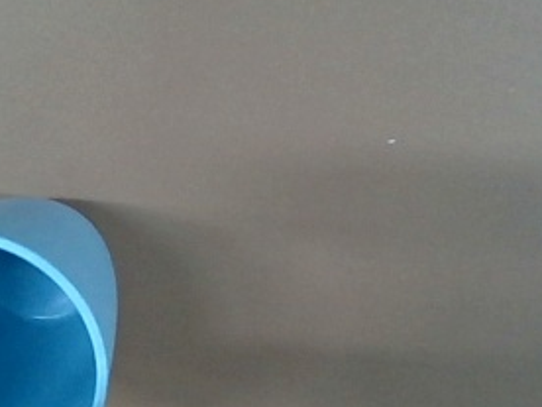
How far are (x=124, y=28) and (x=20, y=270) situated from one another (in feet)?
0.34

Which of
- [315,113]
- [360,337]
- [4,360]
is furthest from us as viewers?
[360,337]

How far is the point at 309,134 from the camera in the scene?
0.982ft

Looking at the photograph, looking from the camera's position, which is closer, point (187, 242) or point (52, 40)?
point (52, 40)

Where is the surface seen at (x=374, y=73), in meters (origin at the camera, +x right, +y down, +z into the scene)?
(0.038, -0.049, 0.297)

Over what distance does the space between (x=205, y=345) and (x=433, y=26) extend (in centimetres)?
15.4

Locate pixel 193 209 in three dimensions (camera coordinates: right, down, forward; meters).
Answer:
(-0.031, 0.002, 0.301)

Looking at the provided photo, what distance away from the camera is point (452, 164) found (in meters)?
0.31

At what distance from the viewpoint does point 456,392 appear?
328mm

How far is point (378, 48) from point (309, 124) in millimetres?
38

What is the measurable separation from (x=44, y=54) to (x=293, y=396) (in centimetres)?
17.2

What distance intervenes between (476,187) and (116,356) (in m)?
0.16

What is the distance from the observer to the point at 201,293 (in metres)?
0.31

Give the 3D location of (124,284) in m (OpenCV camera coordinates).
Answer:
(-0.060, 0.033, 0.306)

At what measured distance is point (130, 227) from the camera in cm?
30.1

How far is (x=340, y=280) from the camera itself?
0.31 meters

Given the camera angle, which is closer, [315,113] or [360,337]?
[315,113]

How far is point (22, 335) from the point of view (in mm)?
293

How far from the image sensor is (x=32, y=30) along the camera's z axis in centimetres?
28.2

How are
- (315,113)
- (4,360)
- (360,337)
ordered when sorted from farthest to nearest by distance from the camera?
1. (360,337)
2. (315,113)
3. (4,360)

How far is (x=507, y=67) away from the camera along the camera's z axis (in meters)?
0.30

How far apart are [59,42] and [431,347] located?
193 mm

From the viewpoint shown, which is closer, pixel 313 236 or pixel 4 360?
pixel 4 360
